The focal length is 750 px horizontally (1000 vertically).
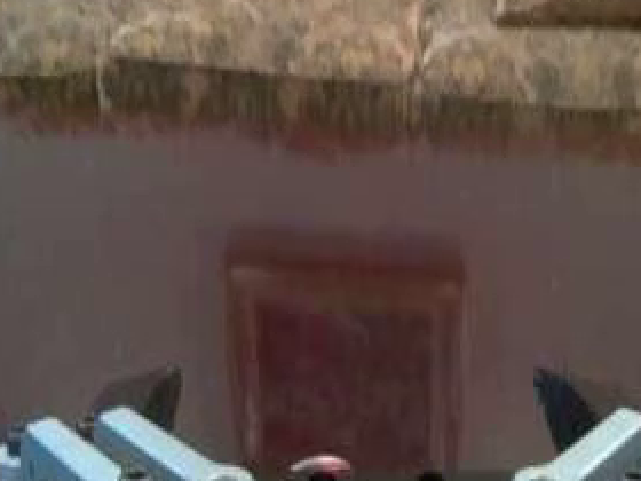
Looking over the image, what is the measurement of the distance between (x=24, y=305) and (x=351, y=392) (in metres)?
0.277

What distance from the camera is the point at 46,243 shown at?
686 millimetres

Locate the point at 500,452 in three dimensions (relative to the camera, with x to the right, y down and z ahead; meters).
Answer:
(0.110, 0.097, 0.468)

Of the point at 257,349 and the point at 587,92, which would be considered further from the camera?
the point at 587,92

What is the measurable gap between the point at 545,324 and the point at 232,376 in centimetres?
23.6

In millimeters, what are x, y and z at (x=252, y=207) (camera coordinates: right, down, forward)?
(-66, -25, 731)

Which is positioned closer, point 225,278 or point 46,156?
point 225,278

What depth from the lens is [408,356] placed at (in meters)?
0.542

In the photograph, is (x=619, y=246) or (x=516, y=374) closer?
(x=516, y=374)

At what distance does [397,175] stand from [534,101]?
0.492 m

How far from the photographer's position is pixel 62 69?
1.339 meters

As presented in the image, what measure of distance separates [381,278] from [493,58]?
0.702 metres

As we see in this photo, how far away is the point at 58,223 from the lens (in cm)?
71.8

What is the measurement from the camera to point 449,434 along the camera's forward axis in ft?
1.582

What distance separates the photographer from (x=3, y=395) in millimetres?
520

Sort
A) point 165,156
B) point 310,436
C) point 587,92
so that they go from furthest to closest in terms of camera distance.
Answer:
1. point 587,92
2. point 165,156
3. point 310,436

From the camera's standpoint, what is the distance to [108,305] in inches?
23.70

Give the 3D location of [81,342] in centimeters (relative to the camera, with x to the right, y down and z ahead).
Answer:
(-18.0, 5.7, 56.6)

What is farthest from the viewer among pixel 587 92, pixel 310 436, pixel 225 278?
pixel 587 92

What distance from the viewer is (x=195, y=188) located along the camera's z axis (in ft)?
2.515

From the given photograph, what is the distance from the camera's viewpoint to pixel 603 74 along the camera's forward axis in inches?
46.75

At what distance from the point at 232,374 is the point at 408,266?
0.583 feet

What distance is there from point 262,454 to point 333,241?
0.226 metres
